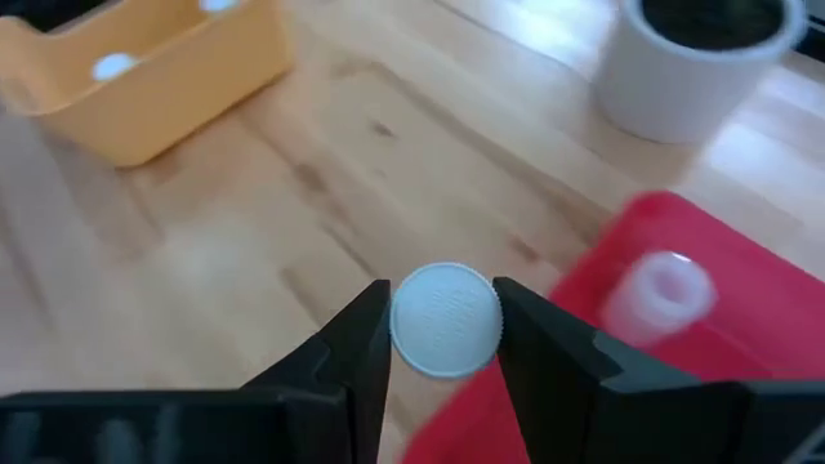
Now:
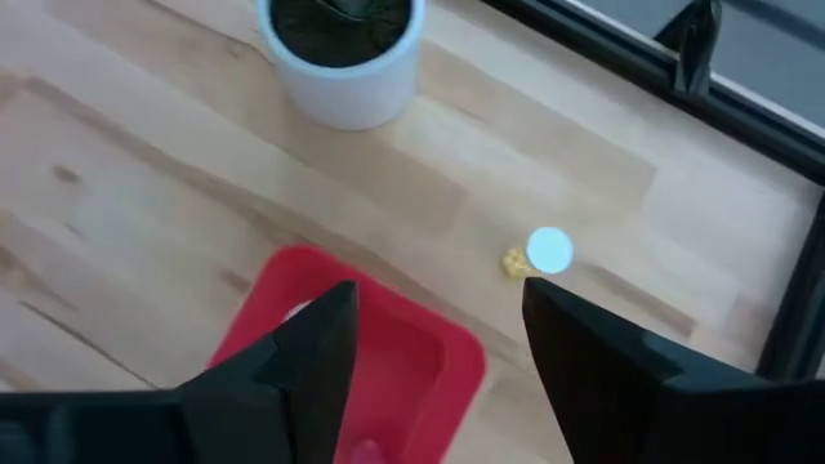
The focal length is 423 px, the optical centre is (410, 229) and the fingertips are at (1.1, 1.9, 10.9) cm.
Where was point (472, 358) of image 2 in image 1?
out of view
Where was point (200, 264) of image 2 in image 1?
[489, 227]
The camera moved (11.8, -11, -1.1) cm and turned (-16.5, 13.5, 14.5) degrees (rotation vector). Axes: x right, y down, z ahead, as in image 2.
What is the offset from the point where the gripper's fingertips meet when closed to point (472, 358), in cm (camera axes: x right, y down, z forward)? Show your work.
Match in image 1: out of view, so can't triangulate
Depth ≈ 21.5 cm
Right of the camera = (x − centre x) × depth / focal length = (472 − 410) × 21.5 / 423 = 3.2 cm
Down from the camera = (y − centre y) × depth / focal length = (358 − 229) × 21.5 / 423 = 6.6 cm
Offset = (right, down, depth) − fingertips = (3.2, 6.6, 21.5) − (1.1, 1.9, 10.9) = (2.1, 4.7, 10.6) cm
Would closing now pinch that exact spot? no
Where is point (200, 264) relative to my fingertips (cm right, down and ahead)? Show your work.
Match in image 1: (489, 227)
Lens distortion: small
Without the rotation = (489, 227) rotated by (16.5, -13.5, -14.5) degrees = (371, 95)
Disparity in x = 371 − 200 = 171 px
Pixels from centre = 371 − 410 = -39 px
Depth = (focal length × move right − pixels from centre × move ahead) / disparity = (423 × 11.8 − (-39) × (-1.1)) / 171 = (4991.4 − 42.9) / 171 = 4948.5 / 171 = 28.9 cm
Right of the camera ≈ -14.5 cm
Down from the camera ≈ 2.5 cm
Offset = (right, down, depth) − fingertips = (-14.5, 2.5, 28.9) − (1.1, 1.9, 10.9) = (-15.6, 0.6, 18.0) cm
Would closing now pinch that exact spot? no
